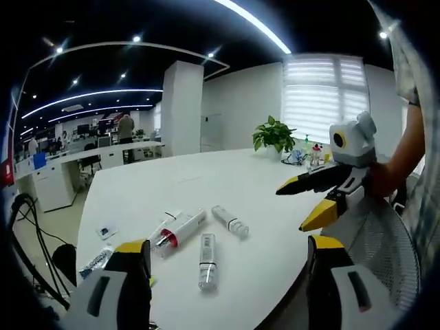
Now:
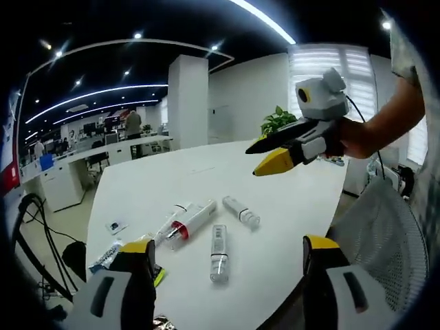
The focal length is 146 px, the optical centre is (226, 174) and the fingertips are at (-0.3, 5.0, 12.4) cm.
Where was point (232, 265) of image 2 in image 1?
[220, 273]
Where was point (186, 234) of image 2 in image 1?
[175, 243]
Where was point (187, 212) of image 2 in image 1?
[176, 221]
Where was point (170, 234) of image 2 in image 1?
[160, 242]
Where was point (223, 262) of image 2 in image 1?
[211, 271]
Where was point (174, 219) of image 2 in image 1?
[163, 227]
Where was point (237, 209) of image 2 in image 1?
[226, 219]
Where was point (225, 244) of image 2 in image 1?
[213, 253]
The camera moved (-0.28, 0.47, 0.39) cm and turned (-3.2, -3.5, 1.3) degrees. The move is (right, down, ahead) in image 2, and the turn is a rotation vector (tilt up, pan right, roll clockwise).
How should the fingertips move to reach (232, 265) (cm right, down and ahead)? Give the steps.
Match in image 1: (220, 273)
Lens distortion: too large to triangulate
Depth ≈ 21.6 cm
Right of the camera ≈ 0.9 cm
Down from the camera ≈ 15.6 cm
Offset = (right, down, depth) - fingertips = (0.9, 15.6, 21.6) - (-0.3, 5.0, 12.4) = (1.2, 10.6, 9.2) cm
If I closed now, would that point be between the fingertips? no
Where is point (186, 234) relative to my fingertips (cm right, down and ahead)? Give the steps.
Match in image 1: (175, 243)
Lens distortion: too large to triangulate
Depth ≈ 27.7 cm
Right of the camera ≈ -8.4 cm
Down from the camera ≈ 12.6 cm
Offset = (right, down, depth) - fingertips = (-8.4, 12.6, 27.7) - (-0.3, 5.0, 12.4) = (-8.1, 7.6, 15.3) cm
If I closed now, would that point be between the fingertips? no
